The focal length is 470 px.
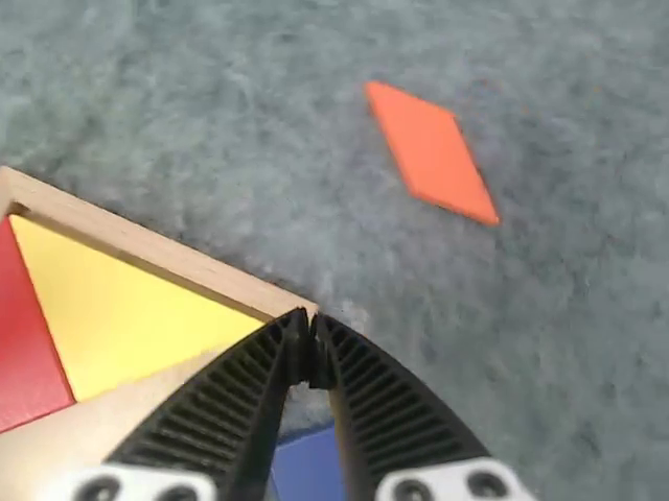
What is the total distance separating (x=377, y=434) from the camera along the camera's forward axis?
88 mm

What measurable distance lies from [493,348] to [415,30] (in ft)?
0.442

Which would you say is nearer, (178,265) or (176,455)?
(176,455)

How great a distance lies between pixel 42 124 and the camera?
18.0 cm

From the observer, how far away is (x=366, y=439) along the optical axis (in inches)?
3.43

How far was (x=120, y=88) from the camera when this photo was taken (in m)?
0.185

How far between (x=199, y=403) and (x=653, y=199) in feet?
0.667

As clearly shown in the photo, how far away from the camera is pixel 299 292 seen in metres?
0.185

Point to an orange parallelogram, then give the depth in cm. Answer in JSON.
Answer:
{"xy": [431, 153], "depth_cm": 18.6}

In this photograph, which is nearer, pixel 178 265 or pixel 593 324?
pixel 178 265

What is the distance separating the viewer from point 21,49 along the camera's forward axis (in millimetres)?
182

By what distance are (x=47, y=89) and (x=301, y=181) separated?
10.2 cm

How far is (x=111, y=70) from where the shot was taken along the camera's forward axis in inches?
7.29

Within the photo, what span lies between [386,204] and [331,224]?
24 millimetres

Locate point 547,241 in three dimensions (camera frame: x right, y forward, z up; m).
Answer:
(0.090, 0.197, 0.001)

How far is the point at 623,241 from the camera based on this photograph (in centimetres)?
20.0

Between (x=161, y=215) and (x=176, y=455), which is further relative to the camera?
(x=161, y=215)

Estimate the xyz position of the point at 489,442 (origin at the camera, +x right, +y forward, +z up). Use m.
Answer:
(0.064, 0.189, -0.078)
